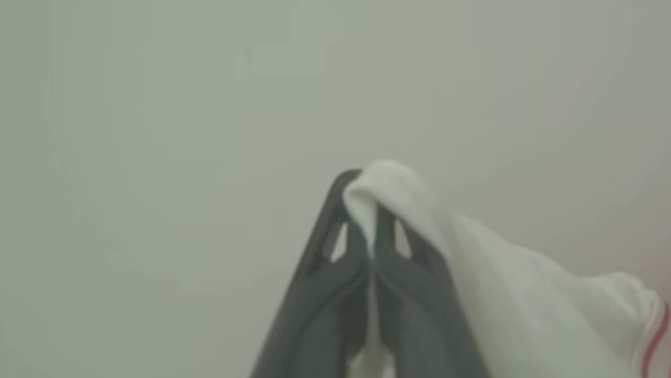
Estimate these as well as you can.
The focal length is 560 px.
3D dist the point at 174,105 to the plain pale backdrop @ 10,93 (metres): 0.098
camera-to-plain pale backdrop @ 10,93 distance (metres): 0.367
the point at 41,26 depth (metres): 0.361
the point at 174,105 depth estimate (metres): 0.377
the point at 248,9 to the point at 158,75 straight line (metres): 0.073
